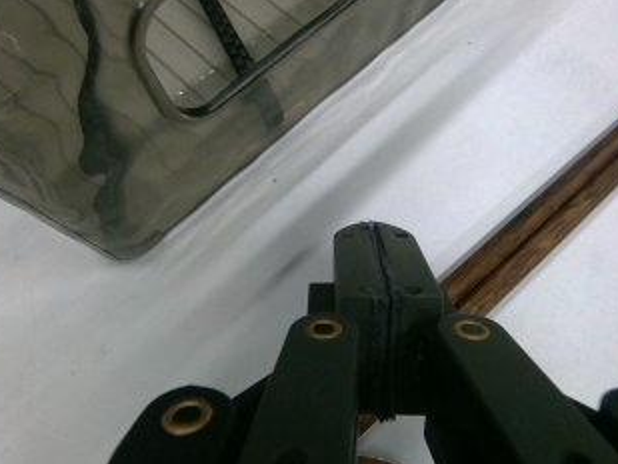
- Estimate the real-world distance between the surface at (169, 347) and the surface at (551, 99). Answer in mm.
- 131 millimeters
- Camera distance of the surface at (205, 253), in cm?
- 12.0 centimeters
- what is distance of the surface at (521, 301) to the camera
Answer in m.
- 0.108 meters
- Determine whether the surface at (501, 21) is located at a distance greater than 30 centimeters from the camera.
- no
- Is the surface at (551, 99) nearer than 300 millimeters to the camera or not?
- yes
